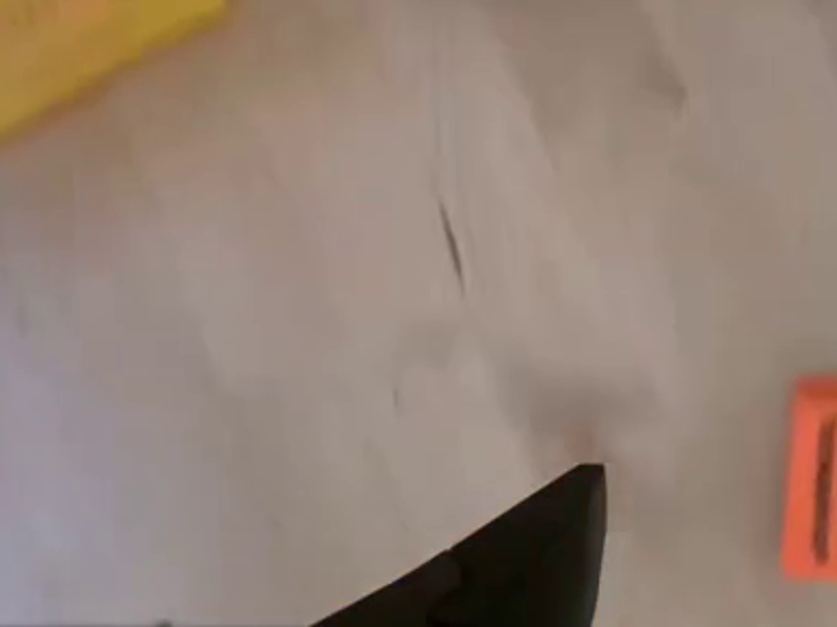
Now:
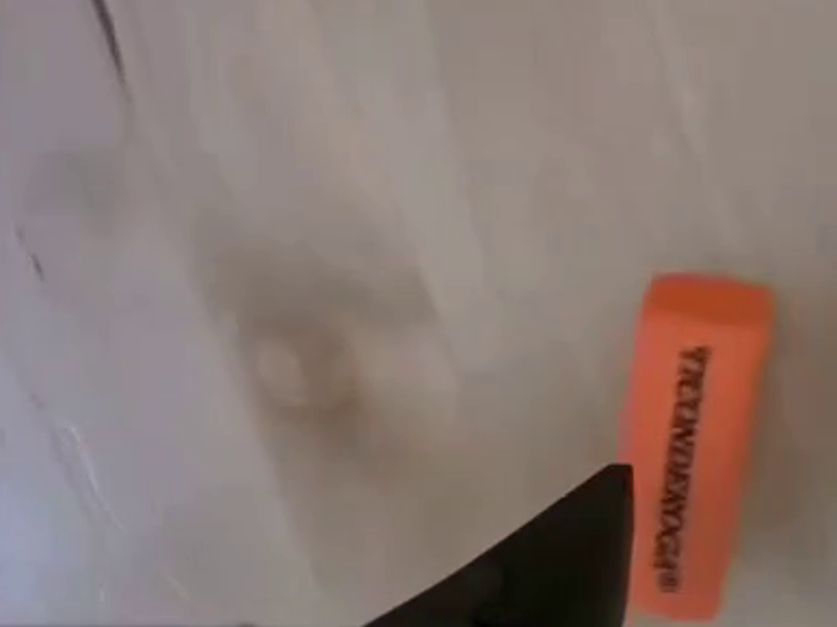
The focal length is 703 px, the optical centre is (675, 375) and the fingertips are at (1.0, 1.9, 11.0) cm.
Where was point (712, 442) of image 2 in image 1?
out of view
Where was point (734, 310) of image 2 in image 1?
out of view
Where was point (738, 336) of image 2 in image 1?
out of view
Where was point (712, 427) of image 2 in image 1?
out of view
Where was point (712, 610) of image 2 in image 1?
out of view
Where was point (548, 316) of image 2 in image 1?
[731, 405]
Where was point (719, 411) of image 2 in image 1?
out of view
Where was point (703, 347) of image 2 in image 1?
[834, 413]
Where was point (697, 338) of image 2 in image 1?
[829, 408]
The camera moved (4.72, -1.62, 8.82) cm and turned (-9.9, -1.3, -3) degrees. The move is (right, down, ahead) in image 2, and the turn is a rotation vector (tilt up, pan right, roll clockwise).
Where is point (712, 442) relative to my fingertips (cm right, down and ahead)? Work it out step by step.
Match in image 1: out of view, so can't triangulate
Estimated depth ≈ 11.8 cm
Right of the camera = (x − centre x) × depth ÷ focal length = (712 − 675) × 11.8 ÷ 703 = 0.6 cm
Down from the camera = (y − centre y) × depth ÷ focal length = (442 − 375) × 11.8 ÷ 703 = 1.1 cm
Offset = (right, down, depth) − fingertips = (0.6, 1.1, 11.8) − (1.0, 1.9, 11.0) = (-0.4, -0.8, 0.8) cm
If I closed now, would that point be between the fingertips? maybe
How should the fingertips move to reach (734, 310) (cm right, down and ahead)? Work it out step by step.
Match in image 1: out of view, so can't triangulate
Estimated depth ≈ 11.7 cm
Right of the camera = (x − centre x) × depth ÷ focal length = (734 − 675) × 11.7 ÷ 703 = 1.0 cm
Down from the camera = (y − centre y) × depth ÷ focal length = (310 − 375) × 11.7 ÷ 703 = -1.1 cm
Offset = (right, down, depth) − fingertips = (1.0, -1.1, 11.7) − (1.0, 1.9, 11.0) = (0.0, -3.0, 0.7) cm
If I closed now, would that point be between the fingertips? no
